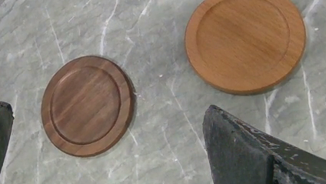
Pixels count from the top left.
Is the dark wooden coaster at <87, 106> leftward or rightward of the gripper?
Left
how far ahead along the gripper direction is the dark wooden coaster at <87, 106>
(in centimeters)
8.0 cm
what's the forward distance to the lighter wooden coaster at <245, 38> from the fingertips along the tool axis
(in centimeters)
10.3 cm
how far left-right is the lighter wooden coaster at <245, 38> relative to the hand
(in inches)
4.1 in right
